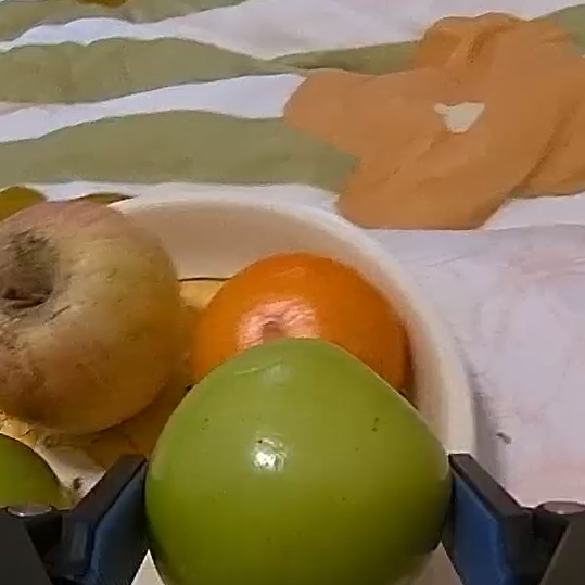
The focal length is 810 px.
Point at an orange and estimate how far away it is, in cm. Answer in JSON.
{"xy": [287, 294], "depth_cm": 21.7}
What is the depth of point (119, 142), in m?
0.68
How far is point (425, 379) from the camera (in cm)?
21.6
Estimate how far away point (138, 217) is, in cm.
28.6
